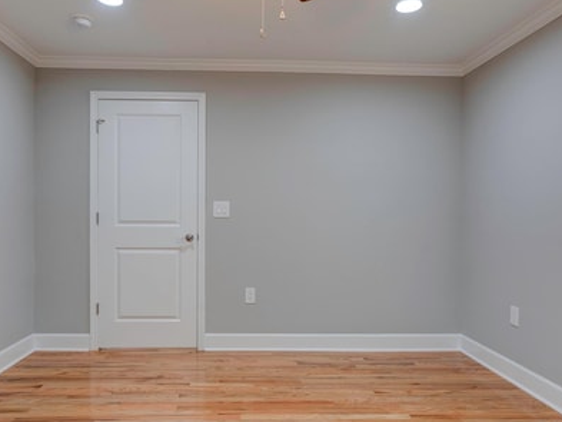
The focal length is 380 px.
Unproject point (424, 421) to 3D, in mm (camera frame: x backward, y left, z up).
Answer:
(-2092, -779, -1157)

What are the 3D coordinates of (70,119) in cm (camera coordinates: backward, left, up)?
(-304, 173, 74)

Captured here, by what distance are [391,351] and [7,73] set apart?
365 centimetres

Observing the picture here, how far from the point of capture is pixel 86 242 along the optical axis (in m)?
3.03

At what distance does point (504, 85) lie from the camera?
2.84 m

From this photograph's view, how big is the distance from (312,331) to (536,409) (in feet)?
5.05

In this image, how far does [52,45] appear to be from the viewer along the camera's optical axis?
2758 millimetres

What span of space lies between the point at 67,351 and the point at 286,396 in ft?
6.20

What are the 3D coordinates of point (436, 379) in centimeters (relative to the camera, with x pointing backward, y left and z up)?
(-265, -107, -117)

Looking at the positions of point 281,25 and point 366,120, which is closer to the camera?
point 281,25

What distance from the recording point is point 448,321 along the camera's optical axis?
328 cm

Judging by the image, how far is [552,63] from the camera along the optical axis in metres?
2.42

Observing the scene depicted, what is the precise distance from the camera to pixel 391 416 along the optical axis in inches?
83.7

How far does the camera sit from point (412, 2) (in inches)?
91.2

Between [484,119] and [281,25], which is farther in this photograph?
[484,119]

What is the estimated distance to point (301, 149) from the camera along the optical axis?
3207mm

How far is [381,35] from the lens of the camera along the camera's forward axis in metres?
2.71

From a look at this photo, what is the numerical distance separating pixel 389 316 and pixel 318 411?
131cm

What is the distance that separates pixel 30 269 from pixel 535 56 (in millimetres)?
3930

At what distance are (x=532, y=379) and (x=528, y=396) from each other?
0.36 feet
